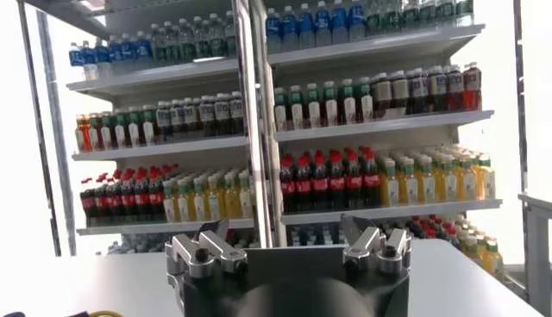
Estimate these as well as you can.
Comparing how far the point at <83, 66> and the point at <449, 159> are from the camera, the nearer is the point at <449, 159>.
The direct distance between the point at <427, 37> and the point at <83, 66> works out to 1.58 meters.
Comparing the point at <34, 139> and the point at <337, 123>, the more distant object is the point at <34, 139>.
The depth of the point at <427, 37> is 1.15 meters.
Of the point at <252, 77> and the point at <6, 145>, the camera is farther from the point at <6, 145>.
